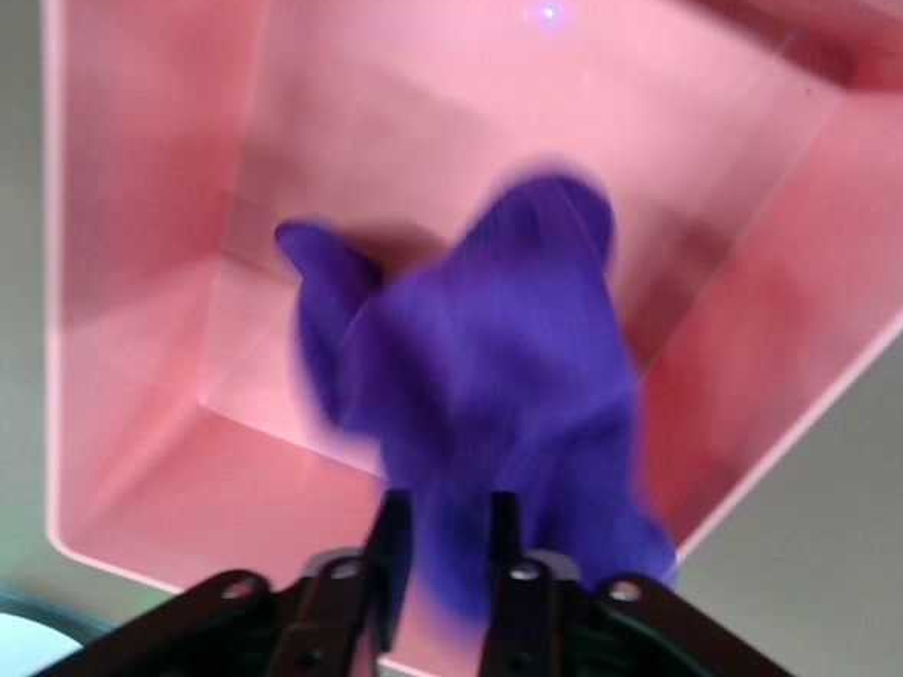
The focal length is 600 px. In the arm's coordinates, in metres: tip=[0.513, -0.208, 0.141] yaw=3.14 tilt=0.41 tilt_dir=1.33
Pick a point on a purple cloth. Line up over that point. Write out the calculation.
Purple cloth: at (491, 356)
Spot straight below the gripper: (455, 527)
Offset right in the picture ≈ 0.007 m
Offset up in the picture ≈ 0.036 m
Picture right, in the arm's axes = (cos(yaw), sin(yaw)) = (cos(3.14), sin(3.14)) = (-1.000, 0.002)
Picture up, in the arm's axes = (-sin(yaw), cos(yaw)) = (-0.002, -1.000)
Move = offset right × picture right + offset up × picture up = 0.007 × (-1.000, 0.002) + 0.036 × (-0.002, -1.000) = (-0.007, -0.036) m
New position = tip + move = (0.513, -0.208) + (-0.007, -0.036) = (0.506, -0.244) m
Length of the move = √((-0.007)² + (-0.036)²) = 0.037 m
Lined up before moving (within 0.02 m)? 0.037 ≥ 0.02, so no
